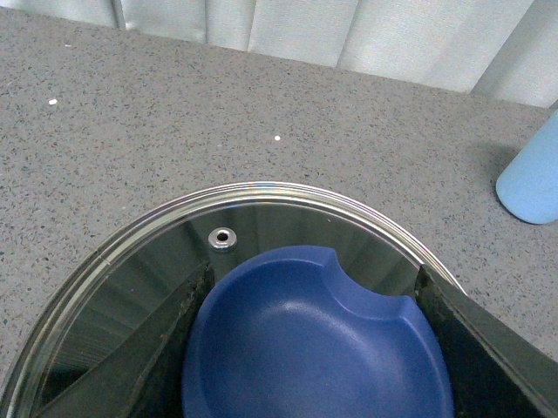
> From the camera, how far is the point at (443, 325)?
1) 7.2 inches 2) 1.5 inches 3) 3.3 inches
3) 3.3 inches
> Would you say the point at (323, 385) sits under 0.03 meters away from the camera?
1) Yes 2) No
2) No
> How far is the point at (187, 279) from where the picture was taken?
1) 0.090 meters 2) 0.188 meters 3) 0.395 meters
1) 0.090 meters
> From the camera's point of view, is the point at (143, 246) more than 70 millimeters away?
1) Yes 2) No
1) Yes
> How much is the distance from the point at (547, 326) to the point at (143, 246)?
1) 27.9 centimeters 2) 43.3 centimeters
1) 27.9 centimeters
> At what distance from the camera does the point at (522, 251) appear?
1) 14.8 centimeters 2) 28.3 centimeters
2) 28.3 centimeters
